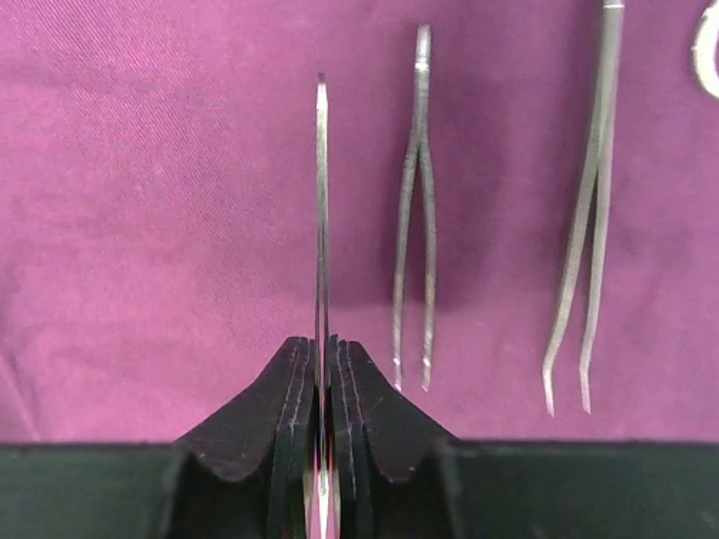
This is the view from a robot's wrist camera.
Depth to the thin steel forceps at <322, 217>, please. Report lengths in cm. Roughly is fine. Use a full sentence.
In camera coordinates, the thin steel forceps at <322, 217> has a depth of 14 centimetres.
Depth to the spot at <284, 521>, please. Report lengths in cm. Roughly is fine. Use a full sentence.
In camera coordinates, the spot at <284, 521> has a depth of 7 centimetres.
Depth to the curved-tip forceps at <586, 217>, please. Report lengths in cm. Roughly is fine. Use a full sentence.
In camera coordinates, the curved-tip forceps at <586, 217> has a depth of 15 centimetres.
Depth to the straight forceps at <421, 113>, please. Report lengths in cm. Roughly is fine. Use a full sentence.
In camera coordinates, the straight forceps at <421, 113> has a depth of 13 centimetres.
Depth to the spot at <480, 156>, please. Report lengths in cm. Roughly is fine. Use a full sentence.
In camera coordinates, the spot at <480, 156> has a depth of 14 centimetres.
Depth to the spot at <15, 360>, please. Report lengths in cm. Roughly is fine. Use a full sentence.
In camera coordinates, the spot at <15, 360> has a depth of 17 centimetres.
